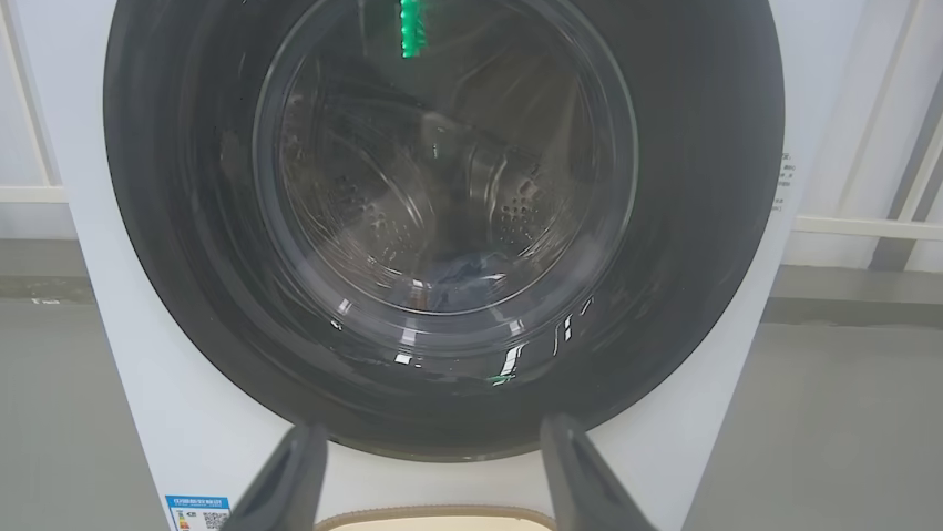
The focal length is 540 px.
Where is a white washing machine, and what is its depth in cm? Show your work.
Pixel: (418, 155)
Opposite edges: (84, 255), (780, 255)
Size in pixels = 780 - 84 = 696 px
Actual size ≈ 56.9 cm
Depth = focal length · actual size / size in pixels = 540 · 56.9 / 696 = 44.1 cm
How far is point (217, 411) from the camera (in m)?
0.497
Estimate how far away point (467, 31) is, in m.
0.381
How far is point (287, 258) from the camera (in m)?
0.443
